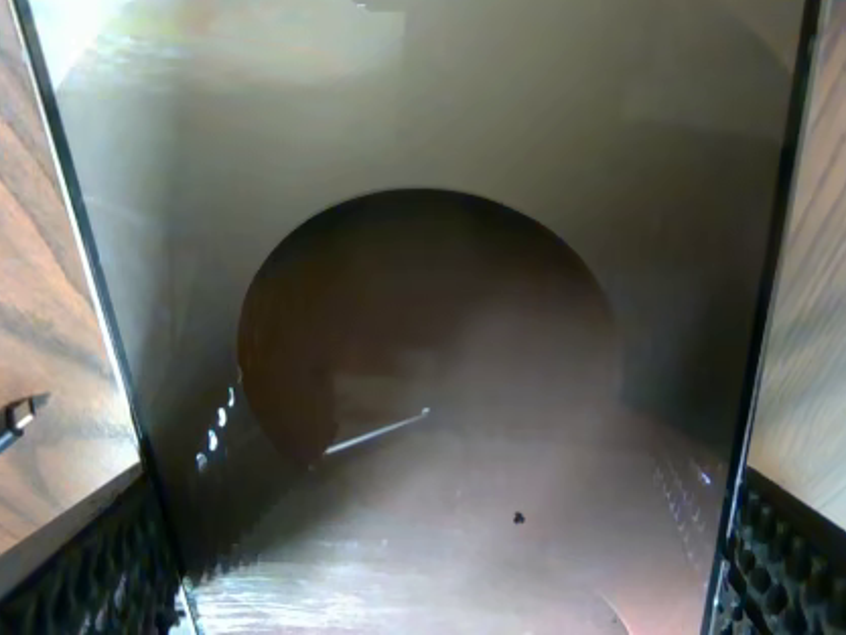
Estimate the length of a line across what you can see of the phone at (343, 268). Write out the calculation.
True size ≈ 7.8 cm
Opposite edges: (88, 268), (776, 268)
Size in the image = 776 - 88 = 688 px
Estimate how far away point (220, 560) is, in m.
0.09
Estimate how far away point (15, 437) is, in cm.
20.8
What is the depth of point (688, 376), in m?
0.08
